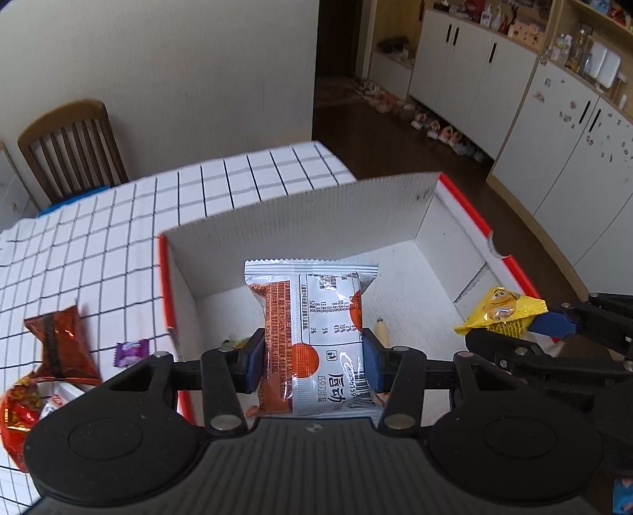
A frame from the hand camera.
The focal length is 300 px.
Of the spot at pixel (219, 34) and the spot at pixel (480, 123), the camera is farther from the spot at pixel (480, 123).
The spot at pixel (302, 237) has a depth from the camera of 0.27 m.
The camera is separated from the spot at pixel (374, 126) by 1.94 m.
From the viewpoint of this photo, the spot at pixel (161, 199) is 0.37 m away.
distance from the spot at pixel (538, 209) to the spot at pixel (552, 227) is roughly 0.14 m
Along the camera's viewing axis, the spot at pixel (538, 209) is 1.30 m out.
